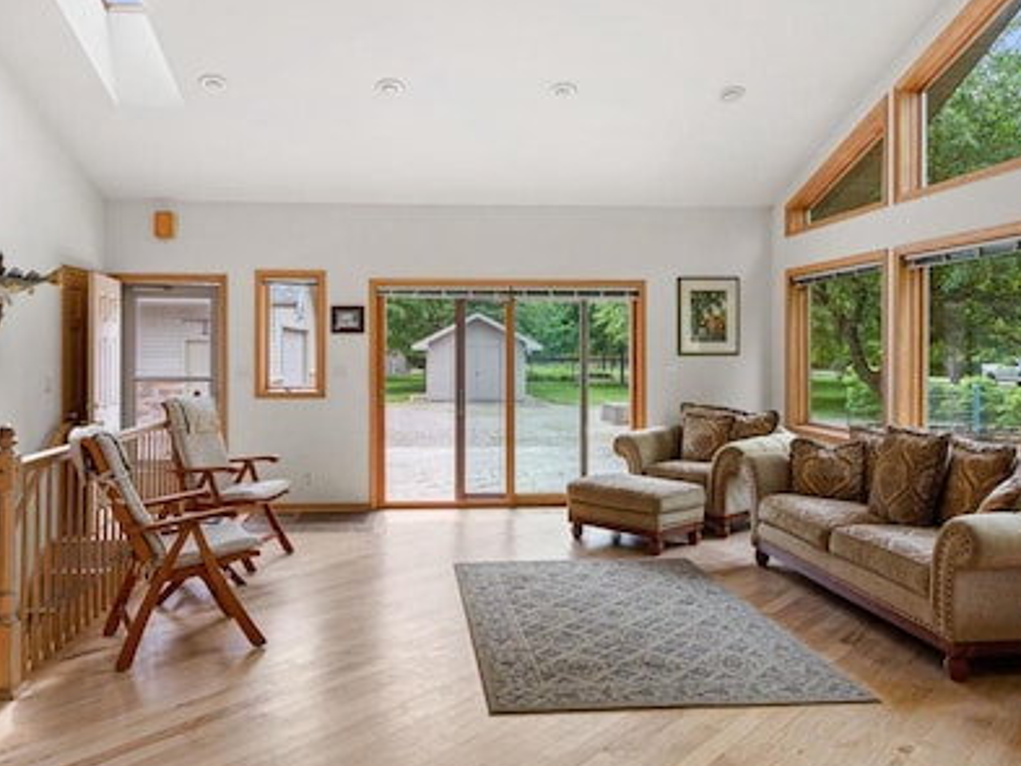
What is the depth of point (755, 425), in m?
6.246
